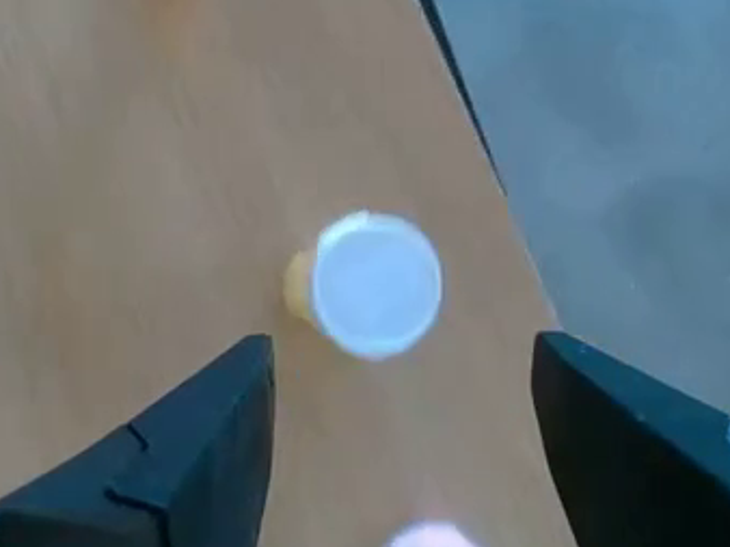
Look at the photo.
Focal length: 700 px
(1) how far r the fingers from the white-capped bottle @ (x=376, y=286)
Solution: The white-capped bottle @ (x=376, y=286) lies roughly 2.7cm from the fingertips.
